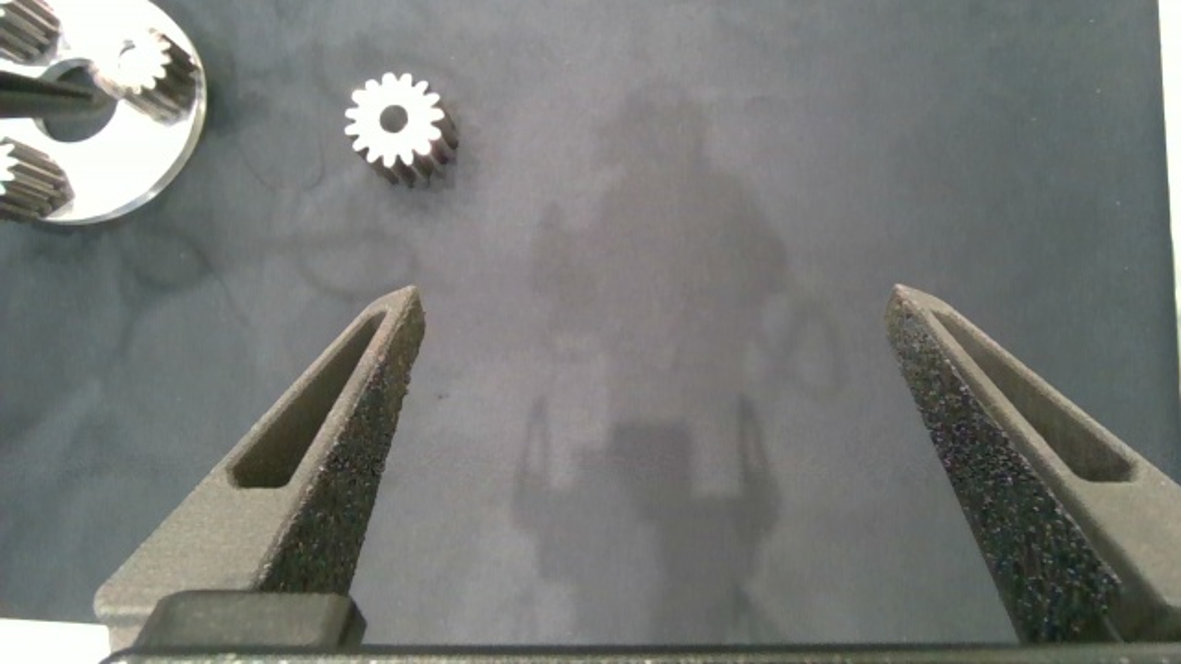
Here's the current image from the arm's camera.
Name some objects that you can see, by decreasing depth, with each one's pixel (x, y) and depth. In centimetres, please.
1. round silver metal plate: [120, 168]; 32.1 cm
2. metal gear: [399, 126]; 30.8 cm
3. metal gear: [148, 71]; 30.1 cm

